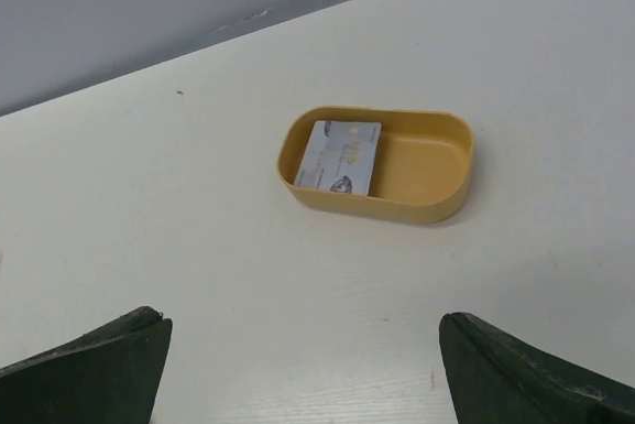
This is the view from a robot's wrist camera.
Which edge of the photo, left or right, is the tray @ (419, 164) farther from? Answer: left
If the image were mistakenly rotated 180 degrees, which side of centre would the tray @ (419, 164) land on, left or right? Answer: left
